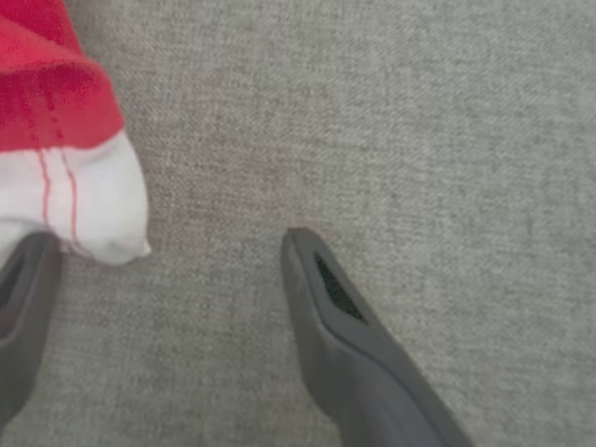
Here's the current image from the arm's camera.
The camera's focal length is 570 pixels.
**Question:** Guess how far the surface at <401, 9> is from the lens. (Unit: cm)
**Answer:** 13.1 centimeters

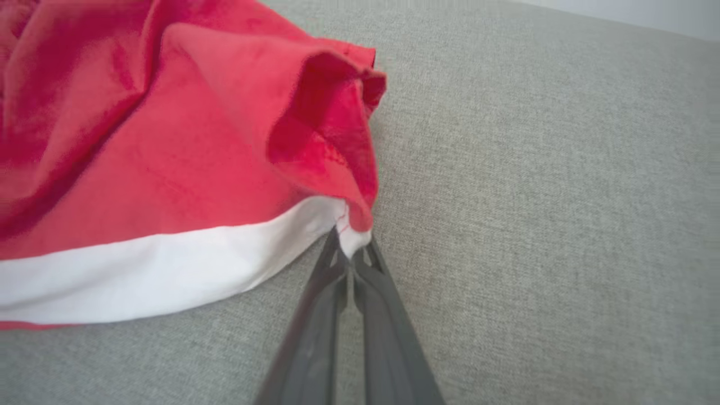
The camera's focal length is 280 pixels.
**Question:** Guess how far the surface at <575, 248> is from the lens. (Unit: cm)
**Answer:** 11.5 centimeters

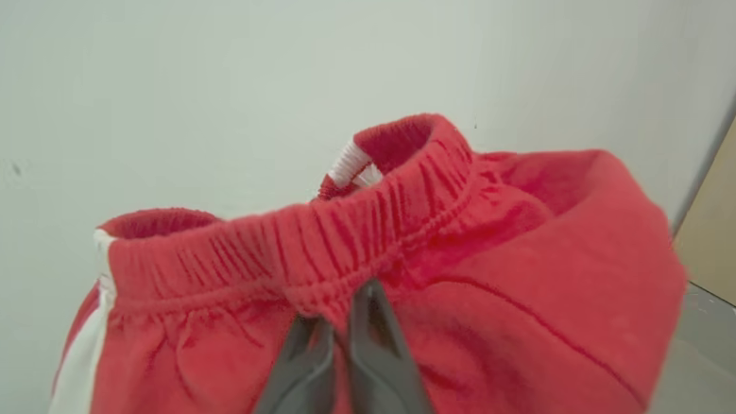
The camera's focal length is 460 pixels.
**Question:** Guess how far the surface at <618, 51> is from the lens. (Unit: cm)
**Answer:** 91.8 centimeters

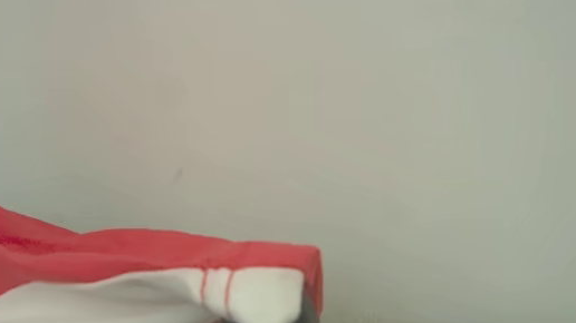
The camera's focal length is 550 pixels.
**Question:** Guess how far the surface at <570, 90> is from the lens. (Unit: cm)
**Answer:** 37.5 centimeters

